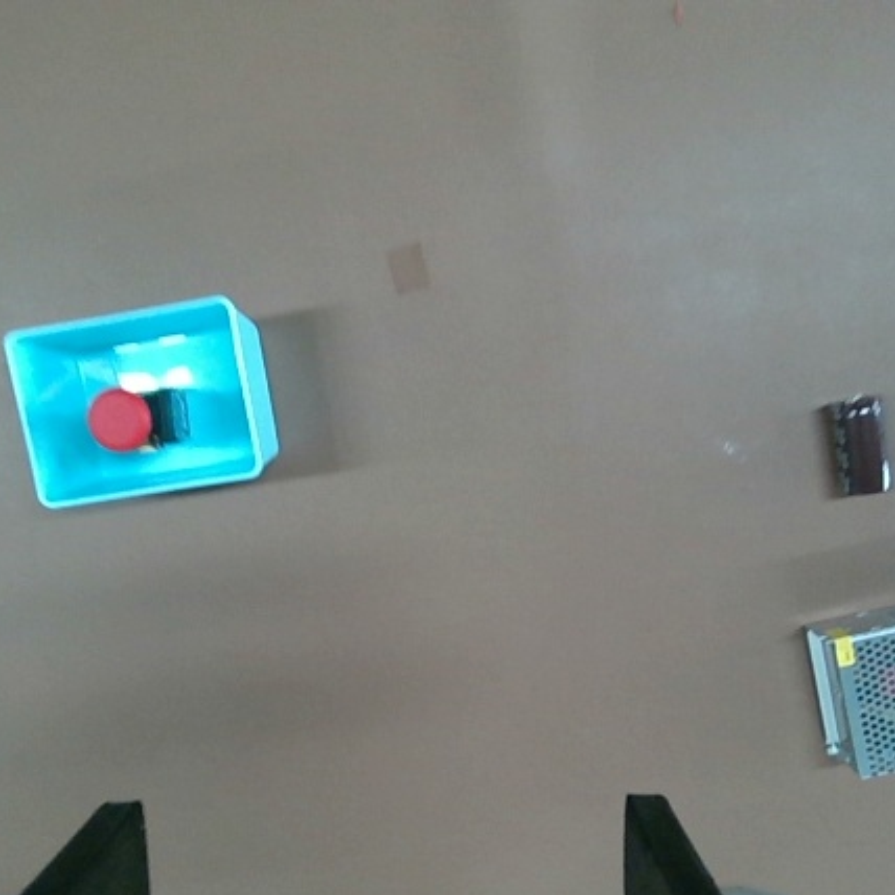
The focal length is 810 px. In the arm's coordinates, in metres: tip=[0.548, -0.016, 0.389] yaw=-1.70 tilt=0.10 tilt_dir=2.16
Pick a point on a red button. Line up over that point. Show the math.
Red button: at (122, 417)
Where the gripper would land: (468, 512)
Gap right in the picture ~ -0.203 m
Gap up in the picture ~ 0.073 m
Picture right, in the arm's axes = (cos(yaw), sin(yaw)) = (cos(-1.70), sin(-1.70)) = (-0.129, -0.992)
Picture up, in the arm's axes = (-sin(yaw), cos(yaw)) = (0.992, -0.129)
Move = gap right * picture right + gap up * picture up = -0.203 * (-0.129, -0.992) + 0.073 * (0.992, -0.129) = (0.099, 0.192) m
Target = tip + move = (0.548, -0.016) + (0.099, 0.192) = (0.647, 0.176) m
Length of the move = sqrt(0.099**2 + 0.192**2) = 0.216 m
Already lined up (within 0.02 m)? 0.216 >= 0.02, so no
